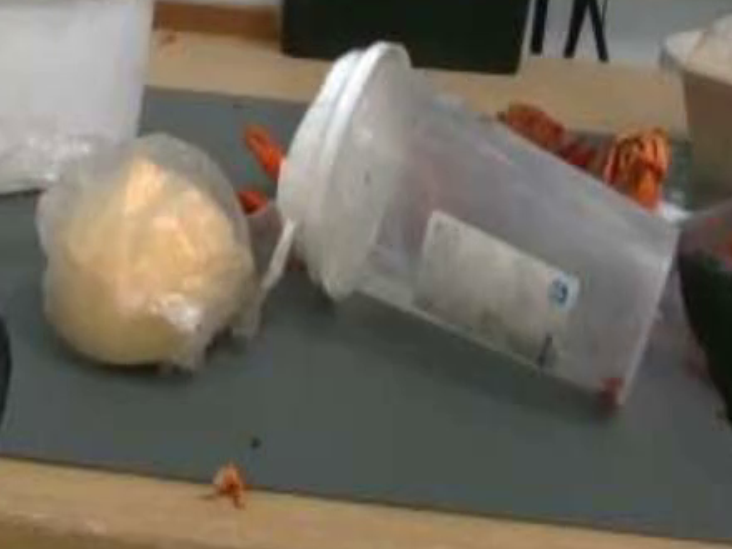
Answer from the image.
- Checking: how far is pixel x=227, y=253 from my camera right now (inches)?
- Roughly 12.3 inches.
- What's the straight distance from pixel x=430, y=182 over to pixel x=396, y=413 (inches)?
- Roughly 2.8 inches.
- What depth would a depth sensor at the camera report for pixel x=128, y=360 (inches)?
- Roughly 12.3 inches.
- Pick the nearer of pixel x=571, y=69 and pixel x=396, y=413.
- Pixel x=396, y=413.
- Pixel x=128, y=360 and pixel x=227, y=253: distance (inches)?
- Roughly 2.0 inches.
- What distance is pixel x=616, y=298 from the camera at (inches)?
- Roughly 12.5 inches.
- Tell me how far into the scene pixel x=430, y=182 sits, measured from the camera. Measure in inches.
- Roughly 13.0 inches.
